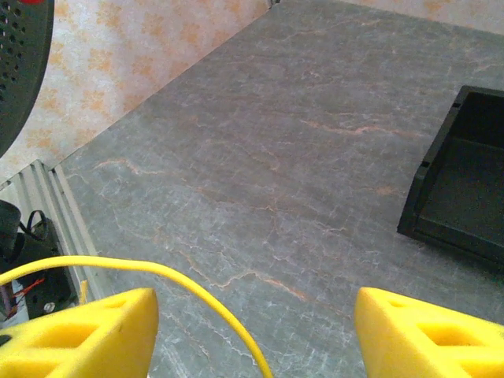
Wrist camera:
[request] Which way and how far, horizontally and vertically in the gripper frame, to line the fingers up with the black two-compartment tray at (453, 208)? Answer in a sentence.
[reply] Go 227 millimeters right and 103 millimeters down.
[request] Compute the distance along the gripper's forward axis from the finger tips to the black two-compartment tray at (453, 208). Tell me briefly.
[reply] Something like 235 millimeters.
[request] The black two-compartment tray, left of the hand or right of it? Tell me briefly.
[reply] Right, judging by the image.
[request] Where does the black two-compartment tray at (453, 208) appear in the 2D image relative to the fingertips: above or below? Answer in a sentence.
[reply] In the 2D image, the black two-compartment tray at (453, 208) is above the fingertips.
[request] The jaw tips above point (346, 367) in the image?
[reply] Yes.
